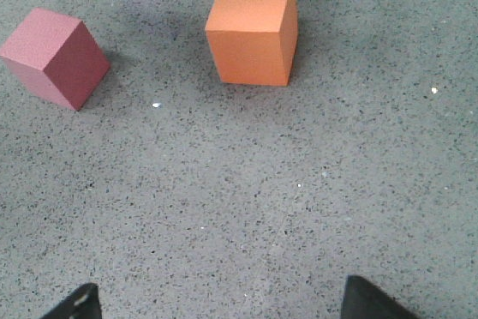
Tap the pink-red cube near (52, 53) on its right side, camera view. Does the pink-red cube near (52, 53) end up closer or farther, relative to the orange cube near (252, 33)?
farther

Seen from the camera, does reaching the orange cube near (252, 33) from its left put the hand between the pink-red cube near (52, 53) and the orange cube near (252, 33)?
yes

